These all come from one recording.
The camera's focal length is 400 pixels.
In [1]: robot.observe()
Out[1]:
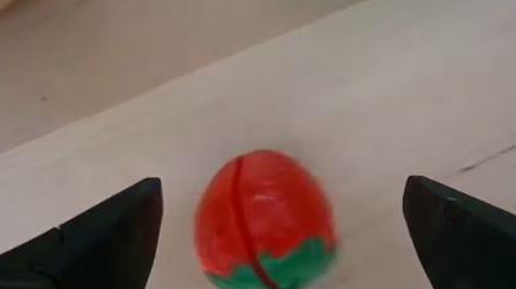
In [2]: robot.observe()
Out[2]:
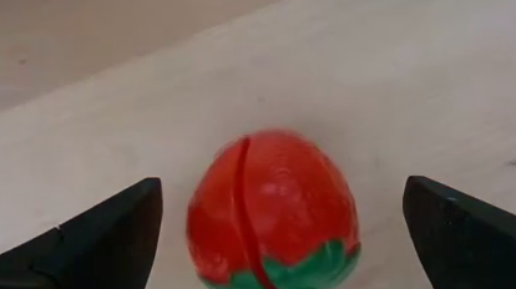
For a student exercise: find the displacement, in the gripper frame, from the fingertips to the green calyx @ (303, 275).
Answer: Go 5 mm right, 8 mm down and 22 mm back.
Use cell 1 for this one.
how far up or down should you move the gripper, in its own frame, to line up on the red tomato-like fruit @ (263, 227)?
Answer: Nudge it 12 mm down.
